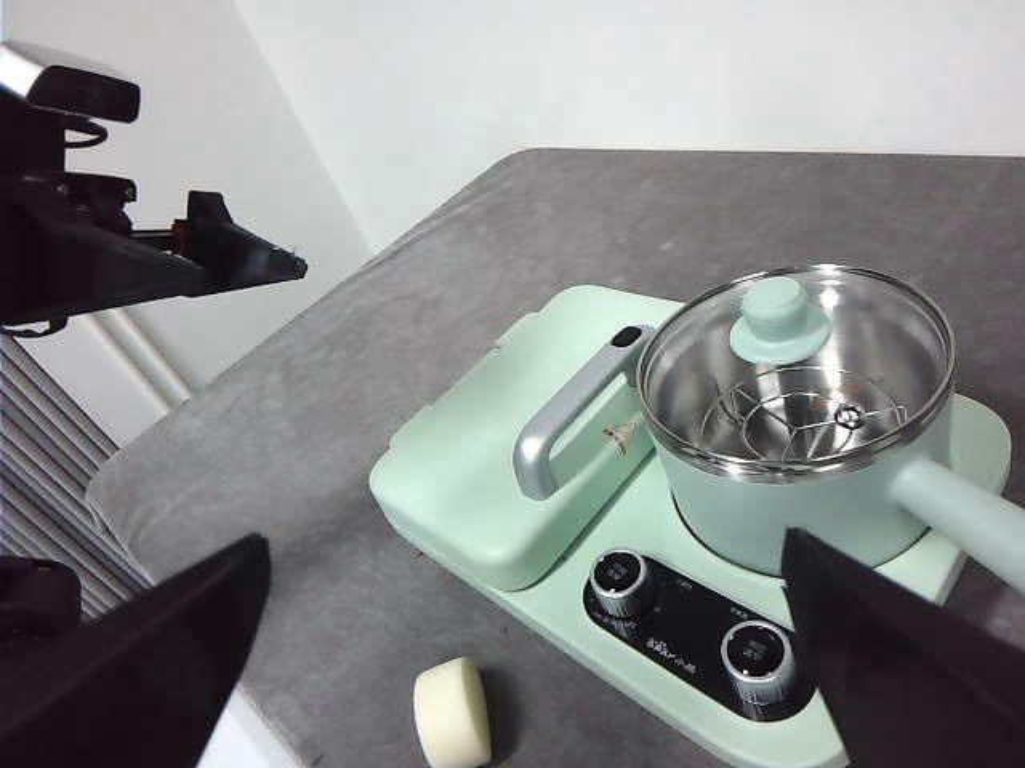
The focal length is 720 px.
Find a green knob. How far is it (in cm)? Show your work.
Location: (780, 328)
Edges: (780, 277), (780, 364)
Apparent size = 364 - 277 = 87 px
Real size ≈ 4.3 cm
Depth = focal length * real size / apparent size = 720 * 4.3 / 87 = 35.6 cm
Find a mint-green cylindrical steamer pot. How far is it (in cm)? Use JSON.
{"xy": [795, 391], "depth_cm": 38.1}
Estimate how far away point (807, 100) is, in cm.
79.0
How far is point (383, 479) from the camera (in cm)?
51.6
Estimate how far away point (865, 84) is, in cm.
73.9
